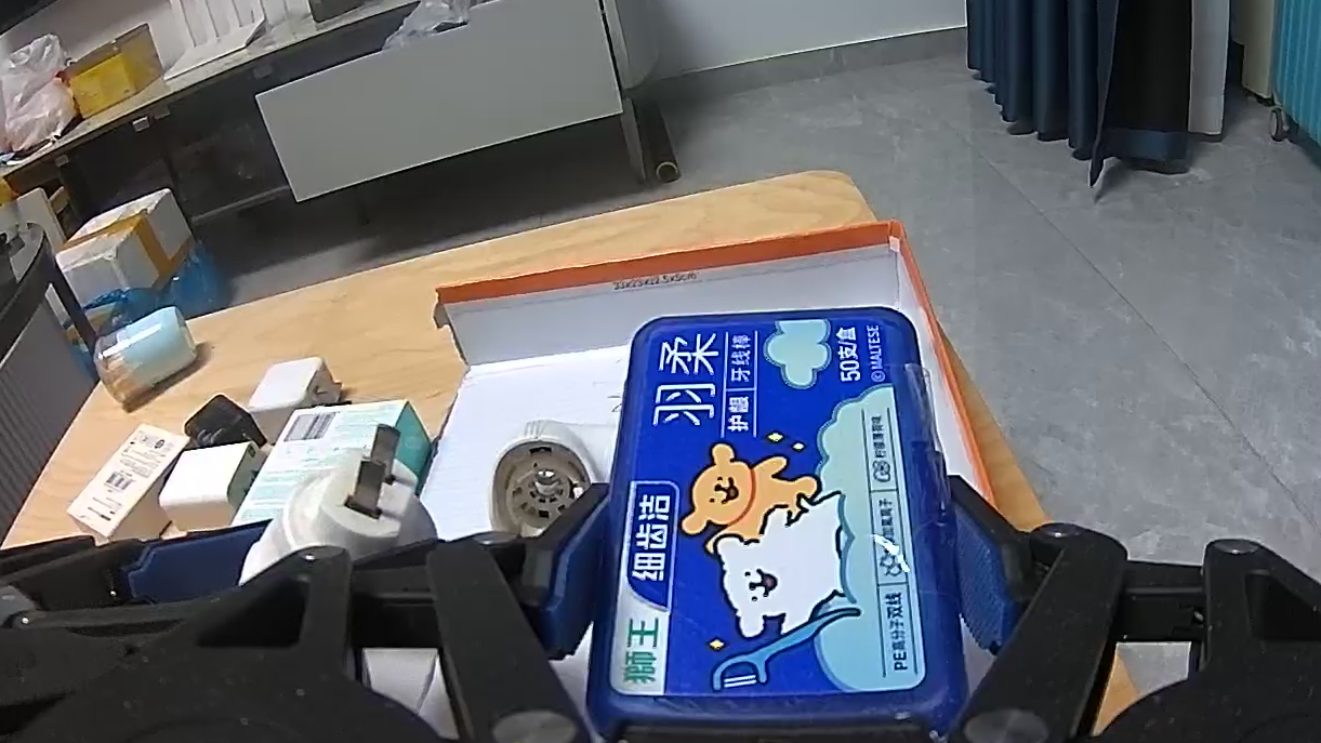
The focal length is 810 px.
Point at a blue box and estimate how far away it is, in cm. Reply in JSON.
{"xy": [779, 505], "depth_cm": 11.8}
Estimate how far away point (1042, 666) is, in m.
0.07
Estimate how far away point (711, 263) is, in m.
0.36
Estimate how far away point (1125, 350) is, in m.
0.88
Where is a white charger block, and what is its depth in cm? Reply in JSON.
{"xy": [299, 384], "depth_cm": 35.3}
